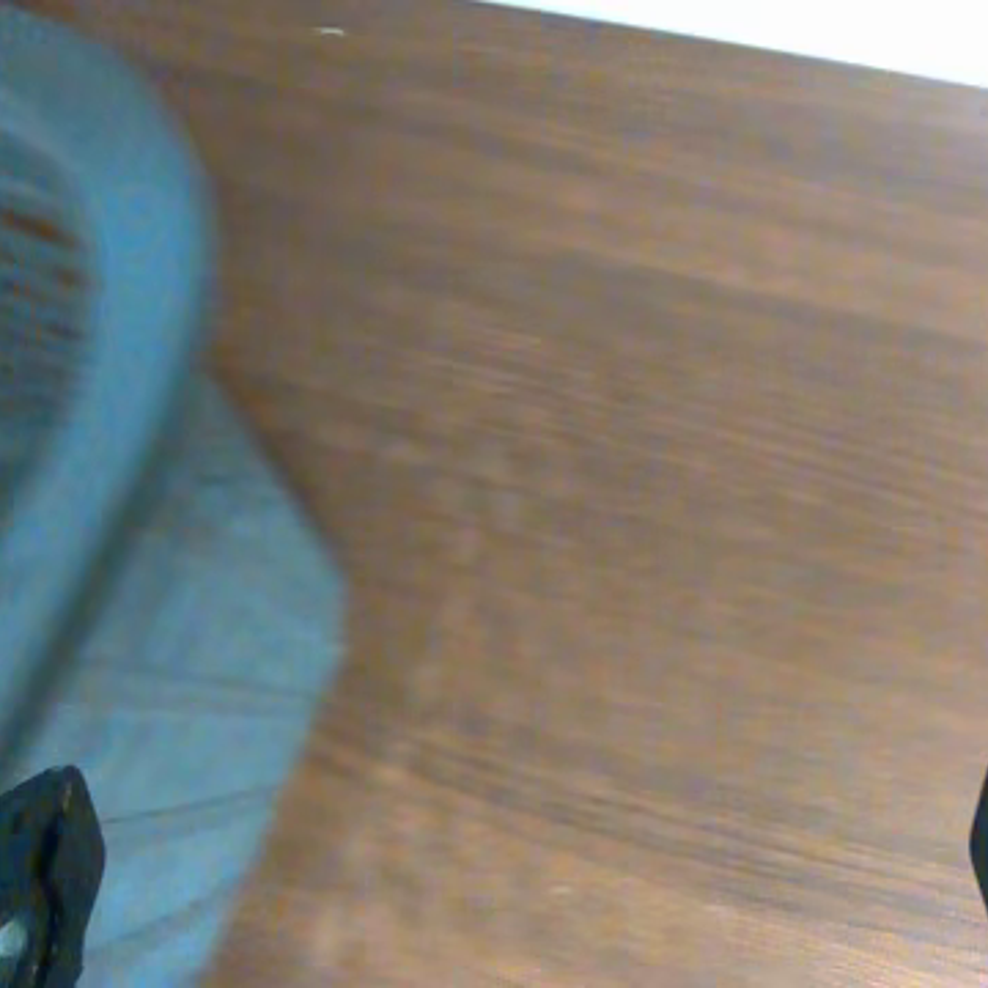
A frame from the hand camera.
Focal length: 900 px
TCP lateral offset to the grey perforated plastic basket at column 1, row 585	0.081 meters left.
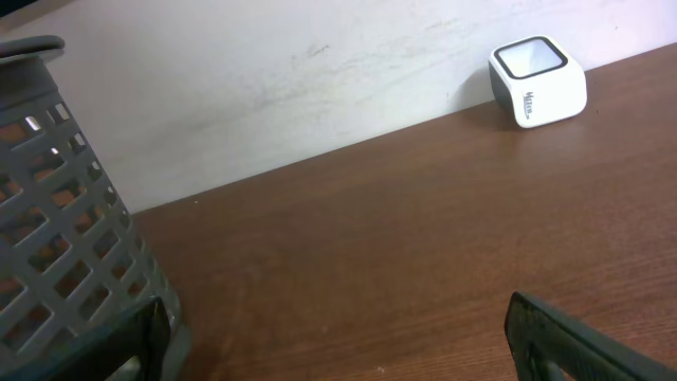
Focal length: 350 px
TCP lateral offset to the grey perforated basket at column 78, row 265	0.185 meters left.
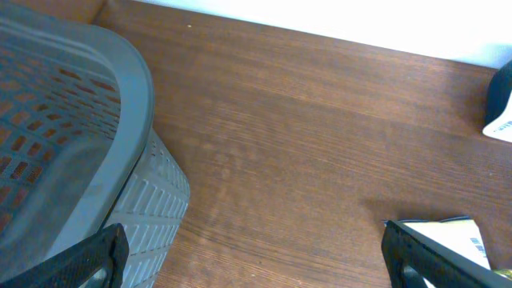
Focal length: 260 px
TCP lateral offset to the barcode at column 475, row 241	0.297 meters right.
